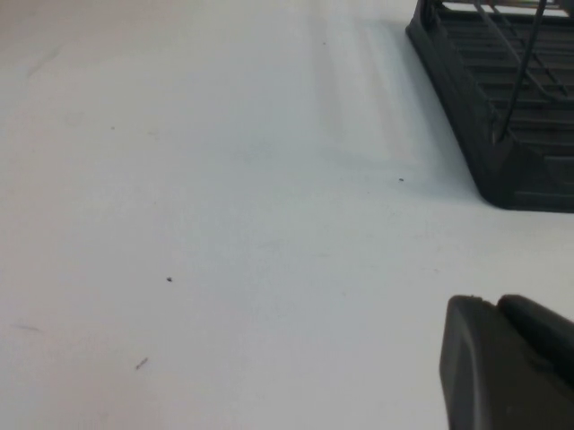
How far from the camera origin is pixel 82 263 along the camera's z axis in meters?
0.321

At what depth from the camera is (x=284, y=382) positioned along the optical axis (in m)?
0.260

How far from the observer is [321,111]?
45.5 cm

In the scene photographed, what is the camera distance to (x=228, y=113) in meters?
0.450

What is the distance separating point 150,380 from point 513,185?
0.823 ft

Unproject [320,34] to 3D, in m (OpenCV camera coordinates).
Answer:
(0.033, -0.195, 0.574)

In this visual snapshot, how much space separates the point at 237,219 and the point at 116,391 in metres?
0.132

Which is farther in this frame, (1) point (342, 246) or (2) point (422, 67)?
(2) point (422, 67)

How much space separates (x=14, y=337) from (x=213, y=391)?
0.109 m

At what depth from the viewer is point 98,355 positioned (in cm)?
27.3

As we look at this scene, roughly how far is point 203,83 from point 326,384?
31.7 cm

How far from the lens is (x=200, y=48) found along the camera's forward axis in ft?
1.775

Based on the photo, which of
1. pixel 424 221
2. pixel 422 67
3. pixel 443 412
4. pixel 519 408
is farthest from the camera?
pixel 422 67

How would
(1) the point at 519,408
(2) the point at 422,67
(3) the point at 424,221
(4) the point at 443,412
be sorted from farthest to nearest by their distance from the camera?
(2) the point at 422,67 → (3) the point at 424,221 → (4) the point at 443,412 → (1) the point at 519,408

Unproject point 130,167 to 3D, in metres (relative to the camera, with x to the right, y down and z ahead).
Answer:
(-0.114, -0.038, 0.392)

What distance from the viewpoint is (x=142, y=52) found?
53.3cm

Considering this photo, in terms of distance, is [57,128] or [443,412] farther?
[57,128]

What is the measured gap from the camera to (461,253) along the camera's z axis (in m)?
0.326

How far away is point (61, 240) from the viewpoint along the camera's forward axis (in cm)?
33.5

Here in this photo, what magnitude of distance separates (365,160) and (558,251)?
0.466ft

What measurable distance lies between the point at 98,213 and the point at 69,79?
19.8 centimetres

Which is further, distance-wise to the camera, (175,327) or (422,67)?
(422,67)

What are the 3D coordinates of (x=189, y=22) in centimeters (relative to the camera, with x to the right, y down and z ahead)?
(-10.7, -21.3, 59.1)
